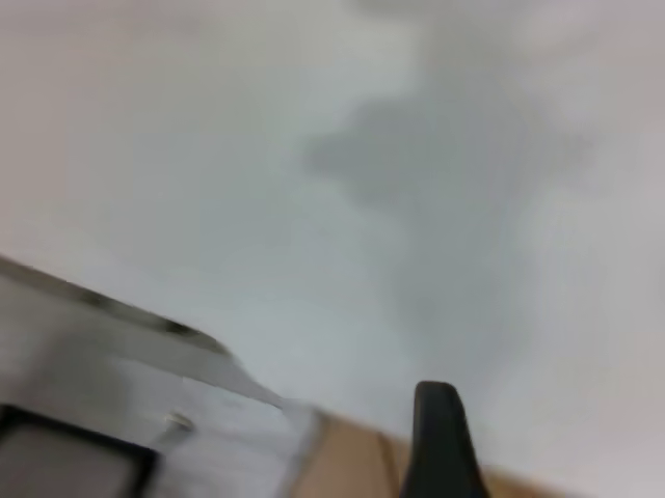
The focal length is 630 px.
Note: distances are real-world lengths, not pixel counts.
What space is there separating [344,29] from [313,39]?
0.018 meters

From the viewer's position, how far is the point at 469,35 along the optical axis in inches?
13.71

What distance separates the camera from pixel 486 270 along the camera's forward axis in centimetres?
39.4

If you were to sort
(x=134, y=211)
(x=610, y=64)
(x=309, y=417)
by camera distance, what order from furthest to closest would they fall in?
1. (x=309, y=417)
2. (x=134, y=211)
3. (x=610, y=64)

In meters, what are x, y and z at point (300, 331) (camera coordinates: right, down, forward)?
(-0.017, 0.050, 0.412)

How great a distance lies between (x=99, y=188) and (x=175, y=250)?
5.8 cm

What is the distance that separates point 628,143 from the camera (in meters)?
0.364

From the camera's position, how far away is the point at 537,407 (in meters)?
0.428

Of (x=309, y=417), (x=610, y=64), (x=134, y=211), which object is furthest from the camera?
(x=309, y=417)

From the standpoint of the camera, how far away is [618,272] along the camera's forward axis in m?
0.392

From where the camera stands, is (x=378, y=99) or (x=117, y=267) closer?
(x=378, y=99)

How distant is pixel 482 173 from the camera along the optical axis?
373 millimetres

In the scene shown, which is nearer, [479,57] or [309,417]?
[479,57]

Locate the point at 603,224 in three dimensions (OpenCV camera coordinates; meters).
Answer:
(0.165, -0.018, 0.381)

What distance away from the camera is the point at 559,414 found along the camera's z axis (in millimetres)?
429

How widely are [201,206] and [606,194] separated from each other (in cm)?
24.2

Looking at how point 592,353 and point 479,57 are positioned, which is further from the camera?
point 592,353

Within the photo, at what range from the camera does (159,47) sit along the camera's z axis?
358mm

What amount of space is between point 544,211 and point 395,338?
12.2cm

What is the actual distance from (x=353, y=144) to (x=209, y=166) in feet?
0.286

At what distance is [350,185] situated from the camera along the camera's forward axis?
14.91 inches

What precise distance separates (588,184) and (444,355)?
0.455ft

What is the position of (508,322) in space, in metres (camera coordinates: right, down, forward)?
(0.116, 0.043, 0.406)
